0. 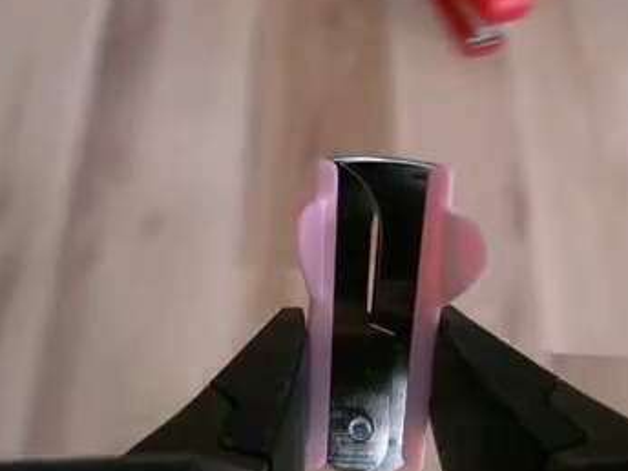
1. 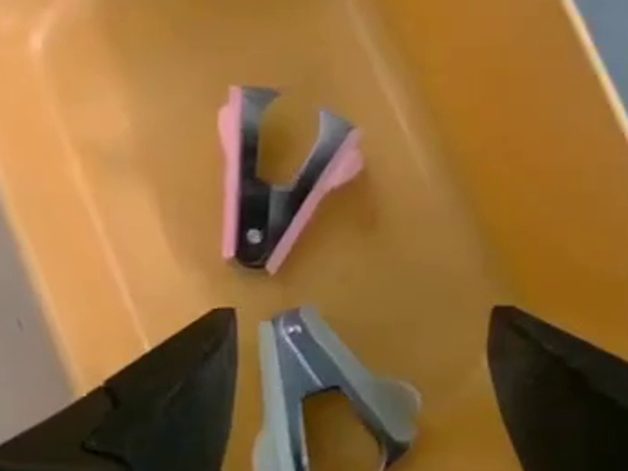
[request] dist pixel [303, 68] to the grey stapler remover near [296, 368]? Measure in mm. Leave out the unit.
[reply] 100
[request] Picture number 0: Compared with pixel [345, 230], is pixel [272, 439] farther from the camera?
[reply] No
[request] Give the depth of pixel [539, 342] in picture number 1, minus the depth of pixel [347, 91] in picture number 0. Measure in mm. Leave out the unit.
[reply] -97
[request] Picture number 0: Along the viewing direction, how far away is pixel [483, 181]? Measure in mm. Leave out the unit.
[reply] 185
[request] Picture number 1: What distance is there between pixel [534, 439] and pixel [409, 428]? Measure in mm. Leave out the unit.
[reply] 101
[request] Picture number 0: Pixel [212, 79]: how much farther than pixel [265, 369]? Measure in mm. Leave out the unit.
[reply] 96
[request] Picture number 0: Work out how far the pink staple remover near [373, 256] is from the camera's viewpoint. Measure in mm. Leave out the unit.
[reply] 91
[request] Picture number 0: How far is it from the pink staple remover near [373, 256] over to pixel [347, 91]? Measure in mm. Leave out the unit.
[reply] 105
